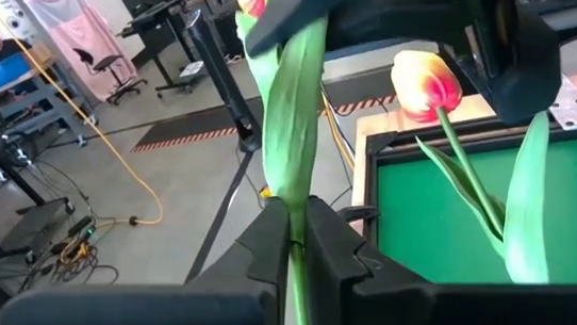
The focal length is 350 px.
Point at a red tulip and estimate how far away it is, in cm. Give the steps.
Pixel: (428, 88)
Edge pixels: (412, 51), (436, 110)
Size in pixels = √((436 - 412)² + (110 - 51)²) = 64 px
True size ≈ 3.7 cm
Distance from the camera = focal length · true size / size in pixels = 350 · 3.7 / 64 = 20.2 cm
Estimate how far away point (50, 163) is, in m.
3.842
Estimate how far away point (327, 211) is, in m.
0.092
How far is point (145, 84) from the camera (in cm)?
485.5
